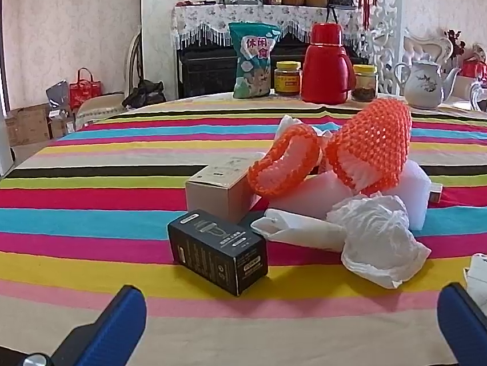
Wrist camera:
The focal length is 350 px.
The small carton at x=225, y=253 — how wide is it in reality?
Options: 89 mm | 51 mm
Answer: 51 mm
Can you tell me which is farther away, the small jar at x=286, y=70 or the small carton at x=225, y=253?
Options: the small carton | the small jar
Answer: the small jar
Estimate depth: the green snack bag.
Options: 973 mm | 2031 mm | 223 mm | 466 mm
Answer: 973 mm
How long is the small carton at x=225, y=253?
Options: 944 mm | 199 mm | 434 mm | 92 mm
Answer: 92 mm
